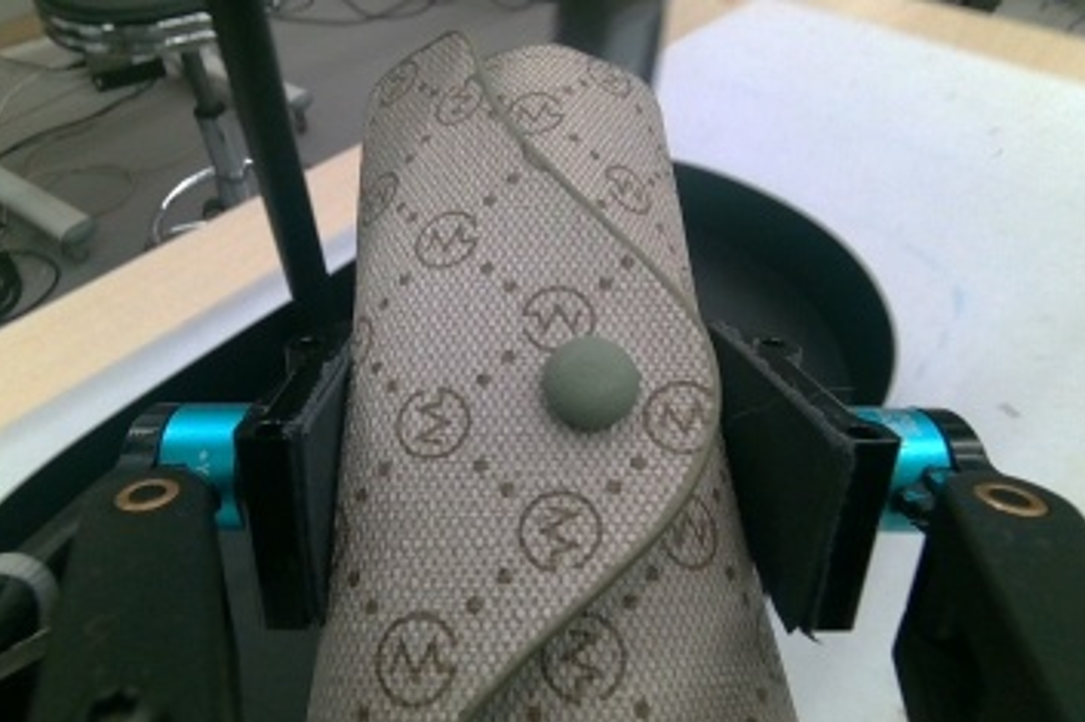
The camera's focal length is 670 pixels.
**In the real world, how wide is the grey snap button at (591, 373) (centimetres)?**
That'd be about 1.2 centimetres.

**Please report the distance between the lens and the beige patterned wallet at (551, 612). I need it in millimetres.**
The camera is 74 millimetres from the beige patterned wallet at (551, 612).

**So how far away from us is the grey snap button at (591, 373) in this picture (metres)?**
I'd say 0.081 metres.

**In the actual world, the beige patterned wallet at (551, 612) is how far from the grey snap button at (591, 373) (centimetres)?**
Estimated: 2.8 centimetres.

